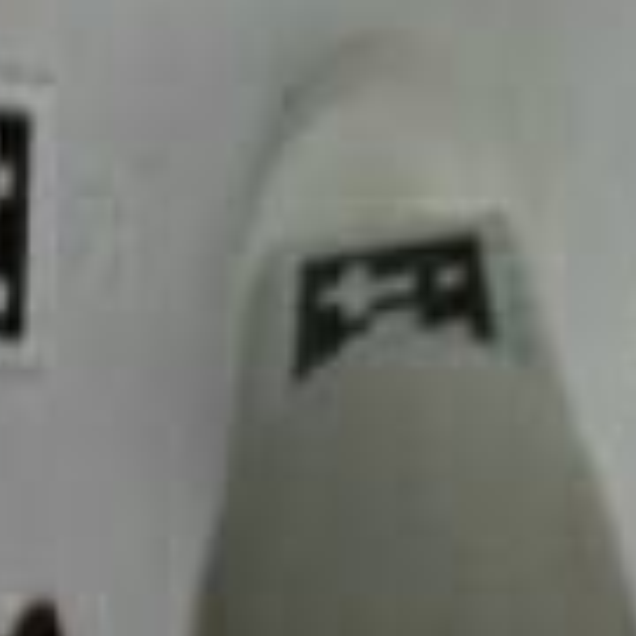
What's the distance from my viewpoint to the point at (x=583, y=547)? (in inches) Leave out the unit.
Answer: 3.5
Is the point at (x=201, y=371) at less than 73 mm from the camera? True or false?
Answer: False
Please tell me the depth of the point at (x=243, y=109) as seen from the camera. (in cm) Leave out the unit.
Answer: 16.5
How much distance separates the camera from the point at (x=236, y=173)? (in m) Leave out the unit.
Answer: 0.166
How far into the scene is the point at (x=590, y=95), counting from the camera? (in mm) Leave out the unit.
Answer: 162
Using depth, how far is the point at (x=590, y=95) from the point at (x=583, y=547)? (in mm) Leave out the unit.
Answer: 80
